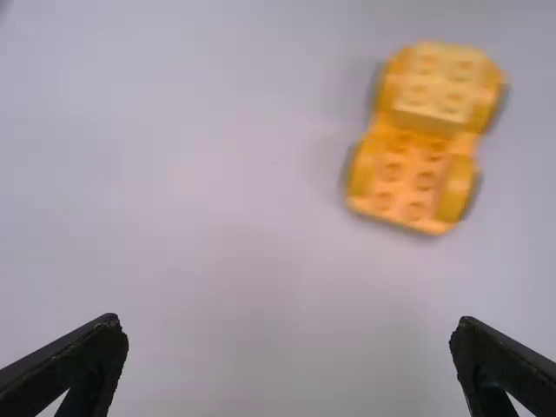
### Would the tool's pointing direction hit within 3 centimeters of the orange-yellow curved block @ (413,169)? True or false?
False.

### gripper pushed 13 centimeters where it points... still short of the orange-yellow curved block? True or false?
False.

